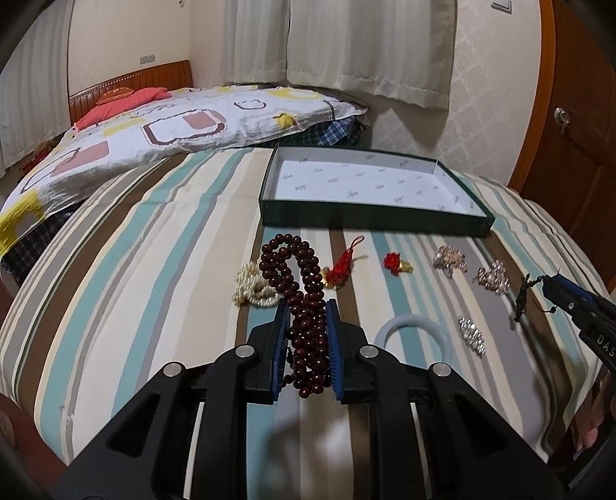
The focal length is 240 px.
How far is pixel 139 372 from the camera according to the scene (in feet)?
0.425

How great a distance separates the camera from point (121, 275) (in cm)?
19.7

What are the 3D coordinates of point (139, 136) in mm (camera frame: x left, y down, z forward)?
(487, -323, 498)

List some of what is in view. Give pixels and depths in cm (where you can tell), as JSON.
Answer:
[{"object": "patterned quilt", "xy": [154, 131], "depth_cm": 52.7}, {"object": "pearl strand", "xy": [250, 290]}, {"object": "wooden door", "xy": [569, 135]}, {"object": "open green box", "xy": [369, 217], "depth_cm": 26.5}, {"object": "dark red bead necklace", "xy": [304, 304]}]

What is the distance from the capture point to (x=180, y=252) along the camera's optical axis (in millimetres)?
230

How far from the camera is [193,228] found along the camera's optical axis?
0.262 m

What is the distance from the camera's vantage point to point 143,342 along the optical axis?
150 mm

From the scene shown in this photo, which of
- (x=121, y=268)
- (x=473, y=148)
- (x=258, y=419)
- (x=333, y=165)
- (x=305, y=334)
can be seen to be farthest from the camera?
(x=473, y=148)

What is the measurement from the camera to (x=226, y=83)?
1381 millimetres

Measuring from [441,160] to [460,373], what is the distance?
3.138 feet

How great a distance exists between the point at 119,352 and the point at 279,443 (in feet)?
0.482

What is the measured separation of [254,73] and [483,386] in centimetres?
159.3

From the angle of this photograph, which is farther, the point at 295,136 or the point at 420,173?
the point at 295,136

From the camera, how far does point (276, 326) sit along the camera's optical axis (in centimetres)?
9.1

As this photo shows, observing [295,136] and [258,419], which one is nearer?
[258,419]

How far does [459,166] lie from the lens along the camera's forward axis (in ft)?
2.622

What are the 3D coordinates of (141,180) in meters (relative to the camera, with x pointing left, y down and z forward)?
(0.331, -0.135, 0.371)

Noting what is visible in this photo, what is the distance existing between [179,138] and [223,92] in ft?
2.757
